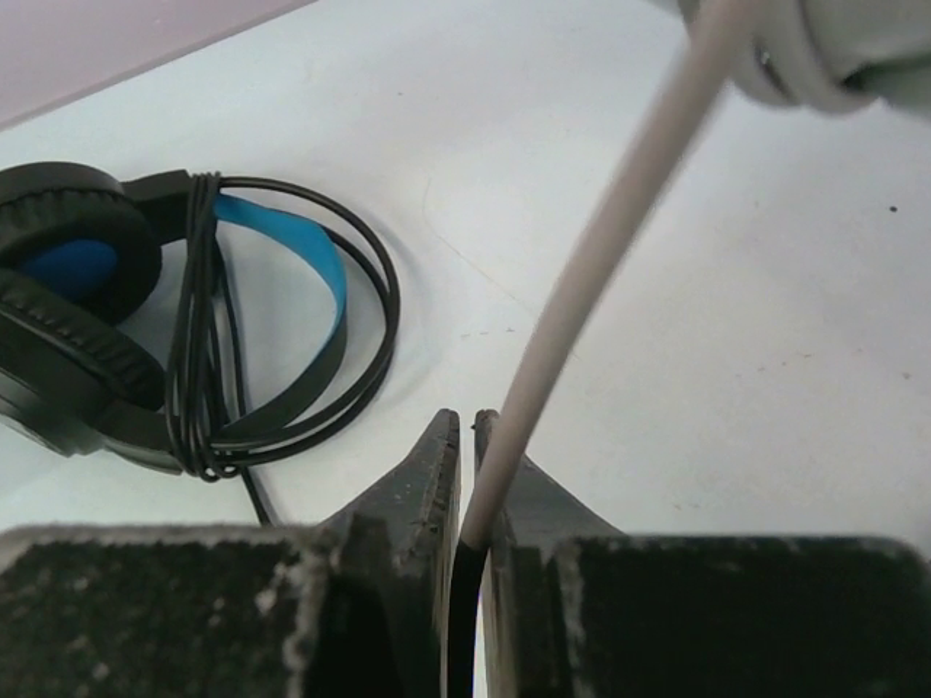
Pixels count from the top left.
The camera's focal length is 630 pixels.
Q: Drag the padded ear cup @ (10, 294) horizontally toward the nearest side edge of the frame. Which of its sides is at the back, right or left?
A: right
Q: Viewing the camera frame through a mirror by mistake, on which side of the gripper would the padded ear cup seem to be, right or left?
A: right
